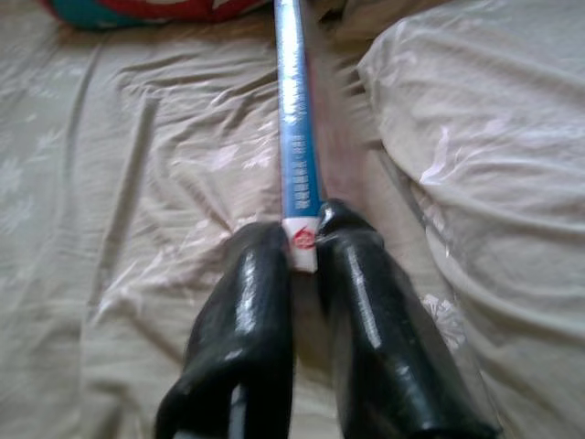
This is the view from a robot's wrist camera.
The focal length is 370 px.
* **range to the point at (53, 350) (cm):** 40.0
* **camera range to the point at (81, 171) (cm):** 59.0
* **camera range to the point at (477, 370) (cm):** 29.8
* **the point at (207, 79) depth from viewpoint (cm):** 68.3
